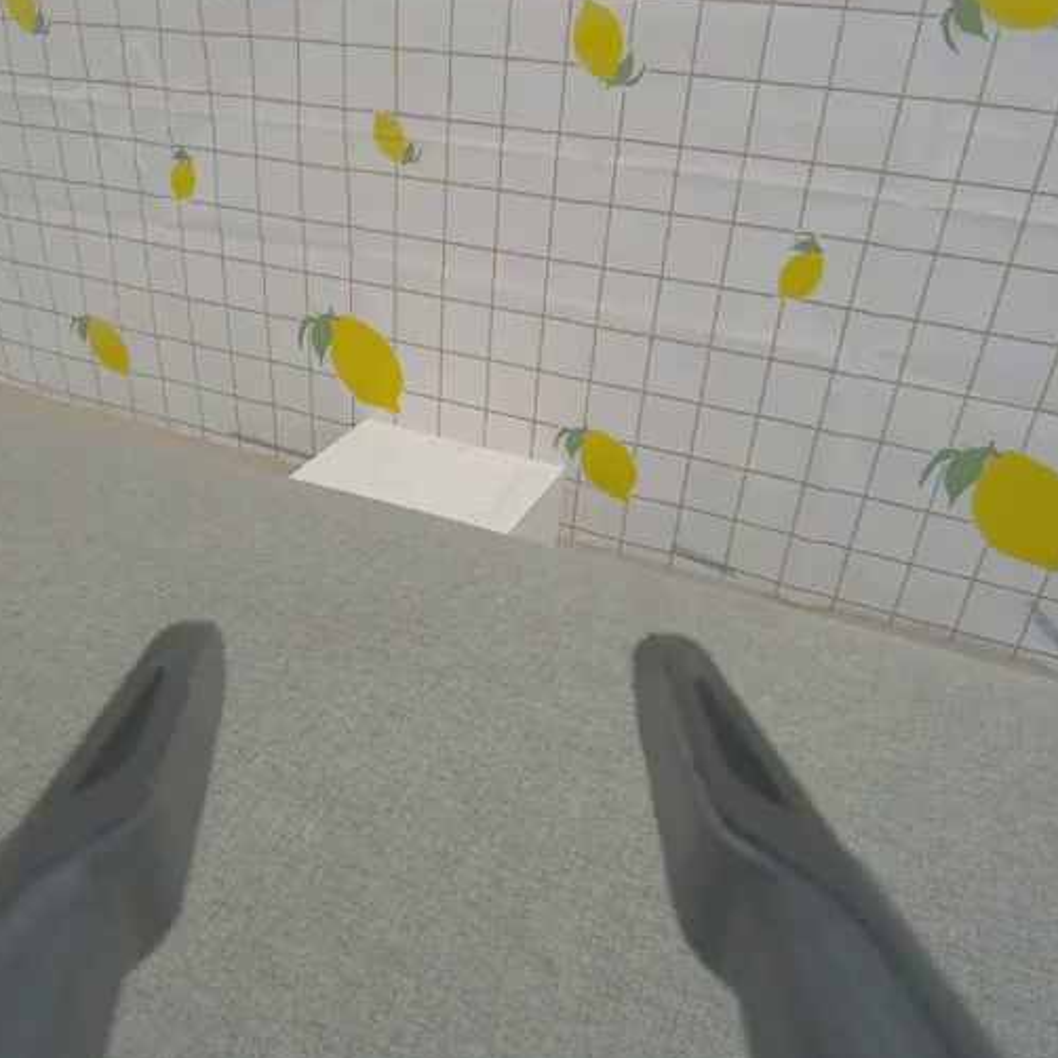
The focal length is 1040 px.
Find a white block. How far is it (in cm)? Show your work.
Position in the image: (422, 473)
Opposite edges: (326, 447), (551, 505)
Apparent size = √((551 - 326)² + (505 - 447)²) = 232 px
Real size ≈ 21.4 cm
Depth = focal length · real size / apparent size = 1040 · 21.4 / 232 = 95.9 cm
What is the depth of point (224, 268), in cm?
99.3
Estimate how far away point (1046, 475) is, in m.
0.722
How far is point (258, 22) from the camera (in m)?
0.855
